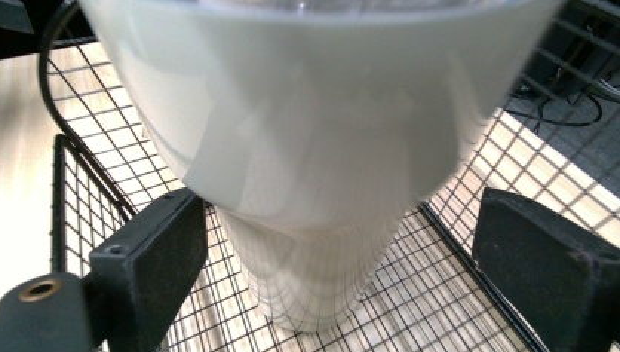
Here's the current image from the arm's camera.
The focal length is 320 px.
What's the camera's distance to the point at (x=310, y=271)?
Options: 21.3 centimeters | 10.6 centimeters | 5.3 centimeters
10.6 centimeters
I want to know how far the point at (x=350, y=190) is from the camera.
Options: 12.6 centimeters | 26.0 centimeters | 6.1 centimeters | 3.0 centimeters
6.1 centimeters
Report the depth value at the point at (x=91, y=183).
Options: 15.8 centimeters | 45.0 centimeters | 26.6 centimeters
26.6 centimeters
